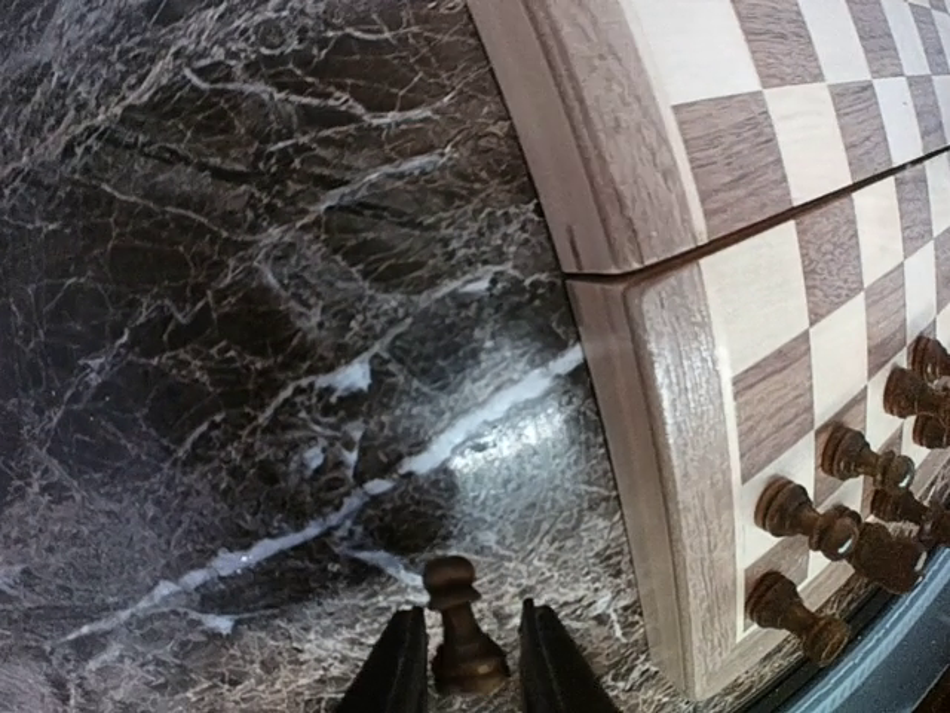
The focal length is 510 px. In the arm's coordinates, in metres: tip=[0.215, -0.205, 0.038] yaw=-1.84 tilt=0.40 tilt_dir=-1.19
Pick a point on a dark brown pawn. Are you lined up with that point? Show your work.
Dark brown pawn: at (774, 605)
Where the gripper would land: (474, 628)
Gap right in the image ≈ 0.087 m
Gap up in the image ≈ -0.022 m (as if seen from straight overhead; perspective puts the point's pixel above the landing spot)
Image right, in the arm's axes = (cos(yaw), sin(yaw)) = (cos(-1.84), sin(-1.84)) = (-0.266, -0.964)
Image up, in the arm's axes = (-sin(yaw), cos(yaw)) = (0.964, -0.266)
Move = gap right × image right + gap up × image up = 0.087 × (-0.266, -0.964) + (-0.022) × (0.964, -0.266) = (-0.044, -0.078) m
Target = tip + move = (0.215, -0.205) + (-0.044, -0.078) = (0.171, -0.283) m
Distance to move = √((-0.044)² + (-0.078)²) = 0.090 m
Lined up (within 0.02 m)? 0.090 ≥ 0.02, so no
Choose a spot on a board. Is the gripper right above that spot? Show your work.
Board: at (728, 357)
Where the gripper would land: (474, 628)
Gap right in the image ≈ 0.057 m
Gap up in the image ≈ 0.051 m
Image right, in the arm's axes = (cos(yaw), sin(yaw)) = (cos(-1.84), sin(-1.84)) = (-0.266, -0.964)
Image up, in the arm's axes = (-sin(yaw), cos(yaw)) = (0.964, -0.266)
Move = gap right × image right + gap up × image up = 0.057 × (-0.266, -0.964) + 0.051 × (0.964, -0.266) = (0.034, -0.069) m
Target = tip + move = (0.215, -0.205) + (0.034, -0.069) = (0.249, -0.274) m
Distance to move = √(0.034² + (-0.069)²) = 0.077 m
Lined up (within 0.02 m)? 0.077 ≥ 0.02, so no
